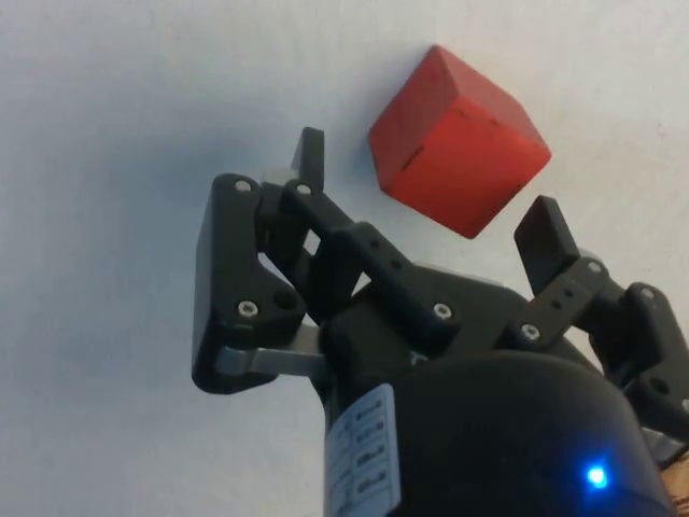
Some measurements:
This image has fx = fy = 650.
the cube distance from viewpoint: 24.5 cm
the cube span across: 6.7 cm
